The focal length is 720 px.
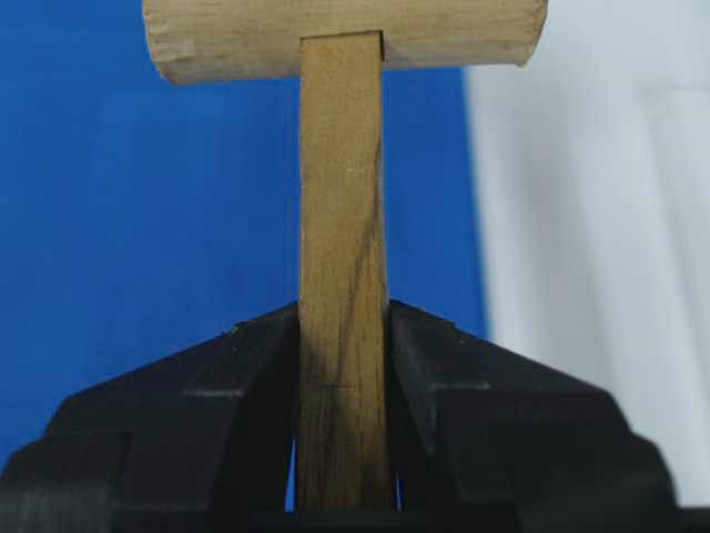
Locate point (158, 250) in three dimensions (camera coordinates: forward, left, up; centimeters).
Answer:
(32.7, 8.7, 1.2)

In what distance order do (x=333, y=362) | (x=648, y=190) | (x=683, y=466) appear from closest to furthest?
(x=333, y=362) → (x=683, y=466) → (x=648, y=190)

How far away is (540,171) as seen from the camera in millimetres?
339

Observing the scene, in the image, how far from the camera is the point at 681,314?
302 mm

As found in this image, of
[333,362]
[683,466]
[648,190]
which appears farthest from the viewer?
[648,190]

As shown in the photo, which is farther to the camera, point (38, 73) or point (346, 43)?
point (38, 73)

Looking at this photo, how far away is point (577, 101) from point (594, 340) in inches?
4.94

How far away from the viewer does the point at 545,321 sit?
0.307m

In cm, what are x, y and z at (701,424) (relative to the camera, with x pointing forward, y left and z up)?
(28.5, -13.9, -5.8)

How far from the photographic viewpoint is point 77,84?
37.5 centimetres

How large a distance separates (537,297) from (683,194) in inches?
3.08

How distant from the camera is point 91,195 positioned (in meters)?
0.342

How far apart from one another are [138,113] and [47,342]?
4.95 inches

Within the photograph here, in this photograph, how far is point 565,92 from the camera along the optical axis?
0.359 metres

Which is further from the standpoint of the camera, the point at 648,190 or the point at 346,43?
the point at 648,190

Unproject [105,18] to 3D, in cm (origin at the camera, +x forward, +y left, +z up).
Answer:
(39.6, 13.4, 14.2)

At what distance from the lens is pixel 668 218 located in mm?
319

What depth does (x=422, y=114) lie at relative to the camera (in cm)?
36.1

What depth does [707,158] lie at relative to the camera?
1.043 feet

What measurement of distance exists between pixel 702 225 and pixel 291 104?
19.9cm

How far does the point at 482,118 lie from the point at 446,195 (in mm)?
46

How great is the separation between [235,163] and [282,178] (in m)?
0.024

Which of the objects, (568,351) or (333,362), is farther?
(568,351)
